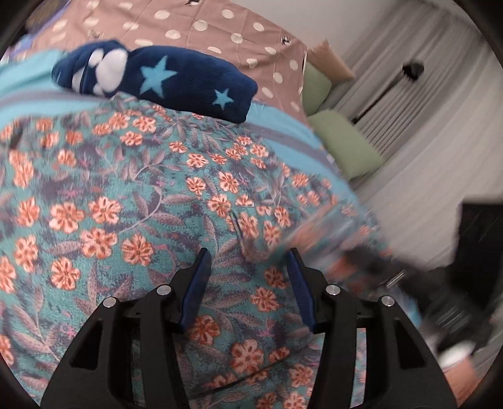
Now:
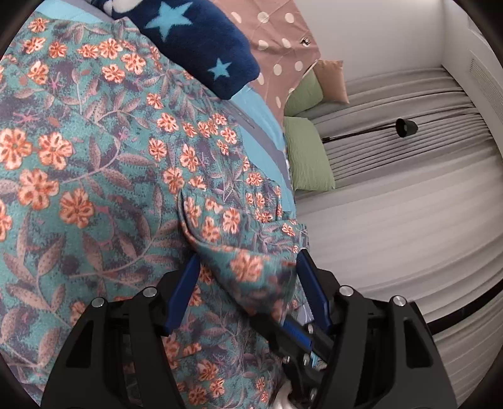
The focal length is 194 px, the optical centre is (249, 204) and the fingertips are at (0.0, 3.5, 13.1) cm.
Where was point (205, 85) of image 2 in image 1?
[217, 118]
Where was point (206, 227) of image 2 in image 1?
[267, 231]
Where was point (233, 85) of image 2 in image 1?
[240, 106]
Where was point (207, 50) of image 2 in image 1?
[203, 88]
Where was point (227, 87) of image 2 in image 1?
[237, 110]
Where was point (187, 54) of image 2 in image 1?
[188, 99]
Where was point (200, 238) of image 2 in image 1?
[263, 245]
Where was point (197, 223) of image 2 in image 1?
[258, 231]
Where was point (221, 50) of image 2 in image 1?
[214, 82]
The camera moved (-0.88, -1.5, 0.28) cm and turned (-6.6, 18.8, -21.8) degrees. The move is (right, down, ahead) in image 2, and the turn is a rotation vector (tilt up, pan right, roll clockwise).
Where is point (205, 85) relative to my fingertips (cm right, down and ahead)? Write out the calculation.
Match in image 1: (217, 118)
Lens distortion: too large to triangulate
Depth by eye: about 19.8 cm
Right of the camera: about -5.4 cm
Down from the camera: about -14.4 cm
From the fingertips = (right, down, depth) - fingertips = (-5.4, -14.4, 19.8) - (0.0, 3.5, 13.1) = (-5.4, -17.9, 6.7) cm
Between the fingers? no
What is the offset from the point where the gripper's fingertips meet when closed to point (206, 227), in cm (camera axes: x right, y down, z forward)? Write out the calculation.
Match in image 1: (267, 231)
Lens distortion: small
With the camera's turn undone = (267, 231) rotated by (6.6, -18.8, 21.8) degrees = (197, 202)
Shift in y = 202 - 227 = -25 px
Pixels from centre = 202 - 204 = -2 px
Depth = (focal length * move down - pixels from centre * move ahead) / shift = (194 * (-1.5) - (-2) * 0.28) / (-25) = (-291 - (-0.56)) / (-25) = -290.44 / (-25) = 11.6 cm
Right of the camera = (x - centre x) * depth / focal length = (206 - 249) * 11.6 / 194 = -2.6 cm
Down from the camera = (y - centre y) * depth / focal length = (227 - 204) * 11.6 / 194 = 1.4 cm
From the fingertips = (right, down, depth) - fingertips = (-2.6, 1.4, 11.6) - (0.0, 3.5, 13.1) = (-2.6, -2.1, -1.5) cm
Between the fingers? no
